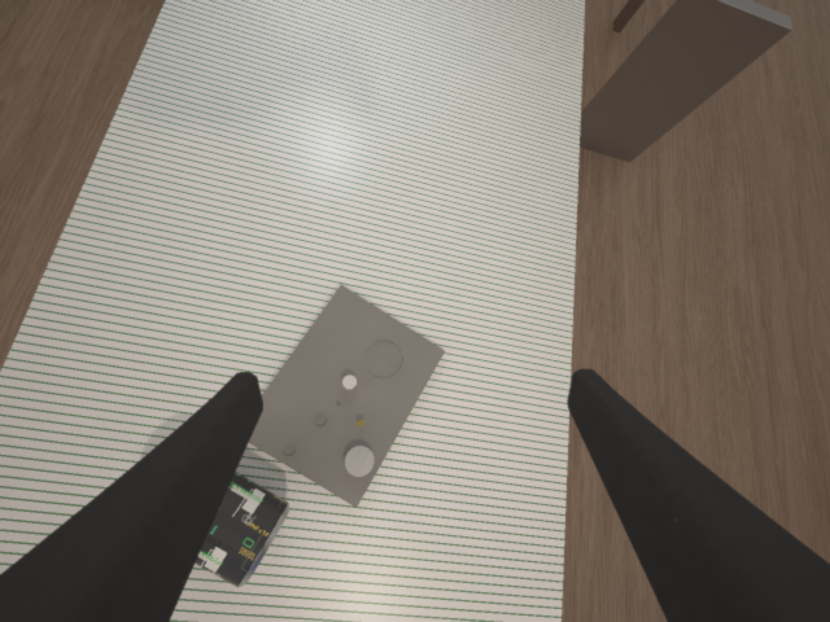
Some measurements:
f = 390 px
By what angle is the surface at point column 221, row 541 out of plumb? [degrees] roughly 84 deg
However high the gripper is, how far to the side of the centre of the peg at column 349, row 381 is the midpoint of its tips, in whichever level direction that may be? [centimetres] roughly 2.5 cm
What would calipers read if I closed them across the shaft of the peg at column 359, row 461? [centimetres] roughly 3.1 cm
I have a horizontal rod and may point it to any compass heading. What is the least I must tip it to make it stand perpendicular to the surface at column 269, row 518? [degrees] roughly 47 deg
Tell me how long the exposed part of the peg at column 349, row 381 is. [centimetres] roughly 1.0 cm
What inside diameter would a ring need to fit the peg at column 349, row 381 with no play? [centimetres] roughly 1.5 cm
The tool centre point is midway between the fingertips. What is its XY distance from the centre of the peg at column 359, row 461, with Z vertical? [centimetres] roughly 5.8 cm
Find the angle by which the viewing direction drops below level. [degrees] roughly 71 deg
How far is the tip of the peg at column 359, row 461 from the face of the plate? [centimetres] roughly 1.0 cm
